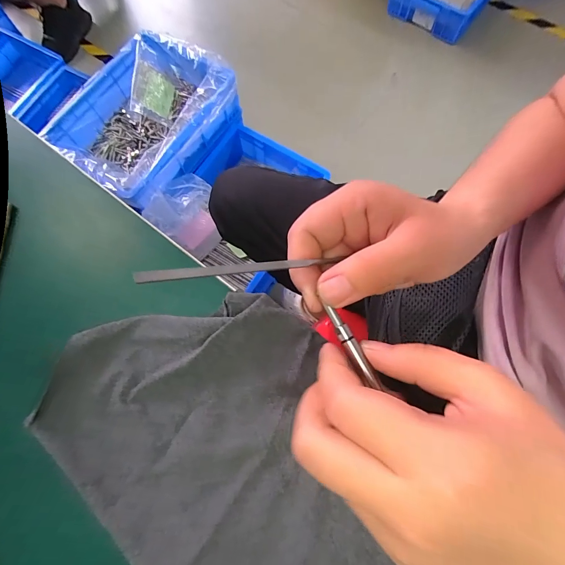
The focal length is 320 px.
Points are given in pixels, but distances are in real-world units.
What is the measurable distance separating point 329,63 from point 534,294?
1381 mm

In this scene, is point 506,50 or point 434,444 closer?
point 434,444

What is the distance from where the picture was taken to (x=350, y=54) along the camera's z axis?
1268 millimetres

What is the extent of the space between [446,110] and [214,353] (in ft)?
5.401

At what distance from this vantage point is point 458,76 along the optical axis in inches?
51.42

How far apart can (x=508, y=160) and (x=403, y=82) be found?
1.367m

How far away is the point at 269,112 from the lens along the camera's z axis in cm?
142.0

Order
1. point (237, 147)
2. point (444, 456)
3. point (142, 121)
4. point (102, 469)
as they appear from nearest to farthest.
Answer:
point (444, 456) < point (102, 469) < point (142, 121) < point (237, 147)

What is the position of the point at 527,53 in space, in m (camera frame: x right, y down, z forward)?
(0.914, -0.854, 1.208)

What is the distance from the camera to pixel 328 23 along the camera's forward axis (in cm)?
119.2

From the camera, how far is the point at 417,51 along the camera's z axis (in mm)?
1235

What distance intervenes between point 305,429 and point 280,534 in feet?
0.263

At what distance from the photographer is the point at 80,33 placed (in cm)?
105.6

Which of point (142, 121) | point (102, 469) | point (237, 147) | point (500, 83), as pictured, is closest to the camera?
point (102, 469)

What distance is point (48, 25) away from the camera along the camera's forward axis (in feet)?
3.316

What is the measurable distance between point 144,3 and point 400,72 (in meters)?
1.007

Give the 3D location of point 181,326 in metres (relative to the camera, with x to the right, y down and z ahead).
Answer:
(-0.059, 0.026, 0.190)

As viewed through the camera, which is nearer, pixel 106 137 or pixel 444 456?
pixel 444 456

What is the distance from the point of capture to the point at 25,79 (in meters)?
1.109

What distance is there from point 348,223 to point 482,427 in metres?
0.102

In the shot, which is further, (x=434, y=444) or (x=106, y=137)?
(x=106, y=137)

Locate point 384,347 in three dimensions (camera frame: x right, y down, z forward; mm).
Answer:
(48, 31, 153)

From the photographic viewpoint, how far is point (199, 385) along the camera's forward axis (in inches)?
7.15
